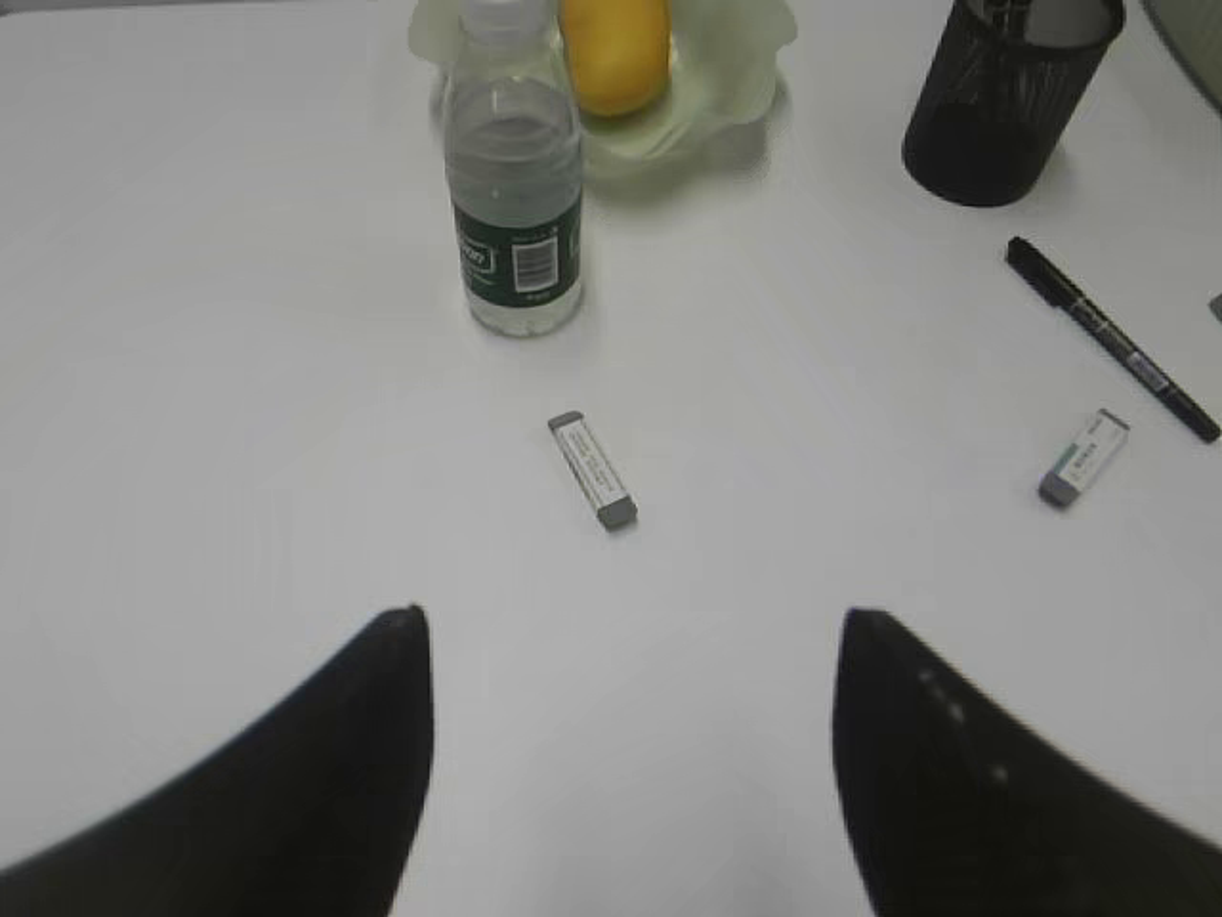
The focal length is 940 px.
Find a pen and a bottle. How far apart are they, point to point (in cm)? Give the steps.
Pen: at (1045, 277), depth ≈ 48.6 cm
Bottle: at (510, 109), depth ≈ 37.1 cm
Offset across the image ≈ 26.7 cm
Depth offset = 48.6 - 37.1 = 11.5 cm
Total distance = sqrt(offset across the image^2 + depth offset^2) = sqrt(26.7^2 + 11.5^2) = 29.1 cm
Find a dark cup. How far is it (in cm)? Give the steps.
Location: (1016, 62)
Edges: (934, 62), (1072, 114)
Apparent size = sqrt((1072 - 934)^2 + (114 - 62)^2) = 147 px
Real size ≈ 7.3 cm
Distance from the camera = focal length * real size / apparent size = 940 * 7.3 / 147 = 46.7 cm
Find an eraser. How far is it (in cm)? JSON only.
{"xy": [596, 476], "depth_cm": 41.2}
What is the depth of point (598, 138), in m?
0.501
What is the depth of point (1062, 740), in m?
0.366
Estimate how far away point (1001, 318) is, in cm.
48.1
